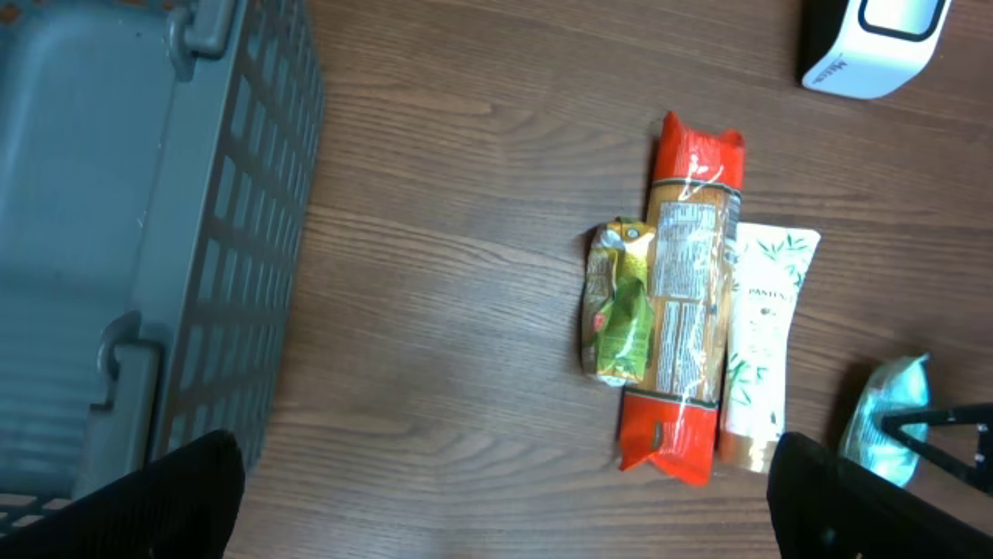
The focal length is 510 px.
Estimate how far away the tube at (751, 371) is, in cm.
44.4
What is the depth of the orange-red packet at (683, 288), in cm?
42.4
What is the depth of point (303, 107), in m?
0.326
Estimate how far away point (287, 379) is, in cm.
41.3
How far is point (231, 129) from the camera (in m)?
0.200
